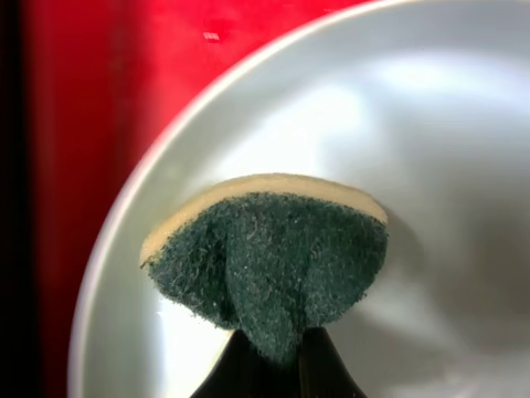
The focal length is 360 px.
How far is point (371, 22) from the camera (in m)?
0.09
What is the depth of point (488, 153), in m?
0.10
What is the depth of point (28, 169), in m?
0.09
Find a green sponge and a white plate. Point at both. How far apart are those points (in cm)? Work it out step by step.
Green sponge: at (266, 254), depth: about 8.6 cm
White plate: at (451, 104), depth: about 10.2 cm
Difference across the image: about 6.6 cm
Depth difference = 10.2 - 8.6 = 1.6 cm
Distance = sqrt(difference across the image^2 + depth difference^2) = sqrt(6.6^2 + 1.6^2) = 6.8 cm
